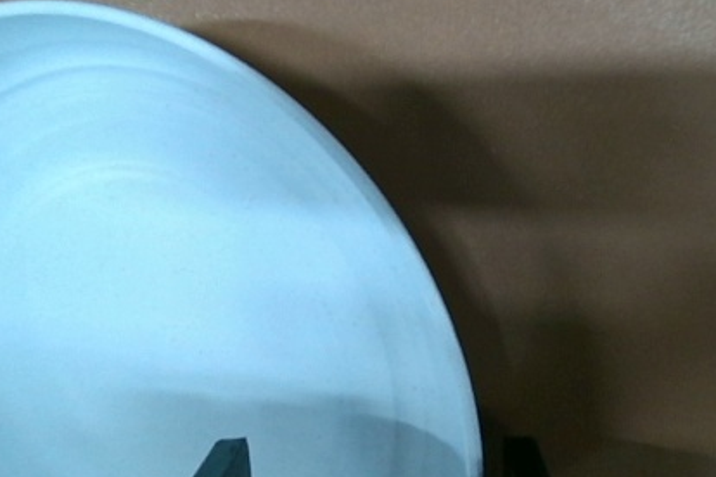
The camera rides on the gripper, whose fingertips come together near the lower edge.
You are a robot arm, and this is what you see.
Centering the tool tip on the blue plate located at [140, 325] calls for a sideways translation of 6.7 centimetres to the left.
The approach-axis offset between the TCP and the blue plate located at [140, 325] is 2.6 centimetres.
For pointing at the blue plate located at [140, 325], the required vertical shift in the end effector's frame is up.
